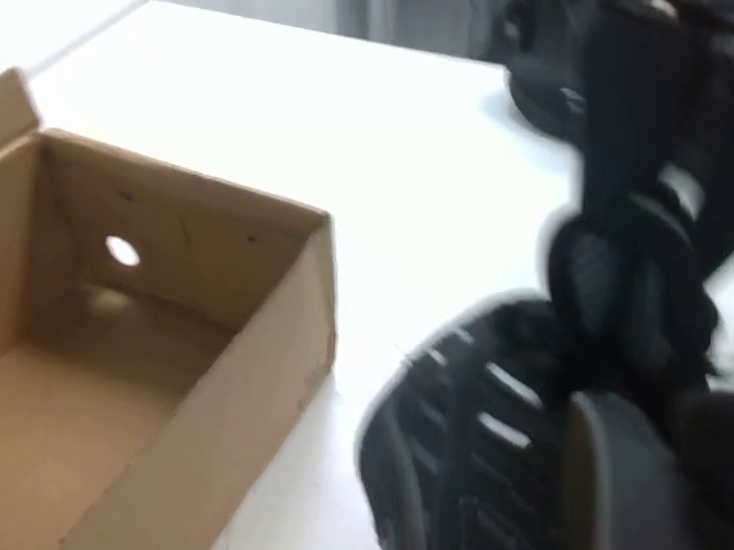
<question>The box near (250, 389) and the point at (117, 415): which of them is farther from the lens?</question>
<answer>point at (117, 415)</answer>
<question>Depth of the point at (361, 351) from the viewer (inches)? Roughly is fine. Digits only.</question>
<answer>21</answer>
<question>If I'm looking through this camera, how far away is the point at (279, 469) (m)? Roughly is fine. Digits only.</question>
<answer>0.46</answer>
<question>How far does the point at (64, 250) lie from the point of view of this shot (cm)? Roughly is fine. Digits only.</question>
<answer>54</answer>
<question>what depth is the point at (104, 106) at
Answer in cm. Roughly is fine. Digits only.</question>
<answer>75</answer>
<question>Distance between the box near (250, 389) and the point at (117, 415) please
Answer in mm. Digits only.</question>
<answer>129</answer>
